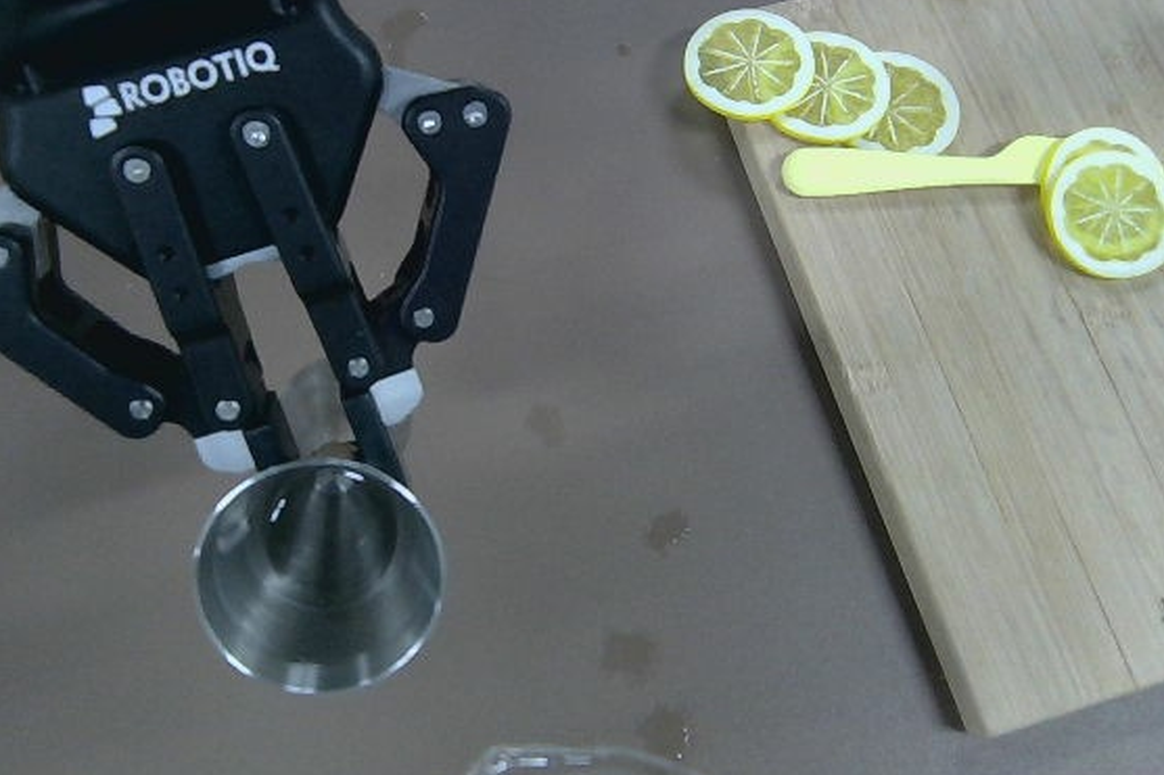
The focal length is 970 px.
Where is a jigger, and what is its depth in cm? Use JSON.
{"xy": [318, 556], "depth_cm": 20.7}
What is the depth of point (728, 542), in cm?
40.1
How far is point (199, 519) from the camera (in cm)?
40.3
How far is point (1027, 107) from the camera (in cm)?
44.2
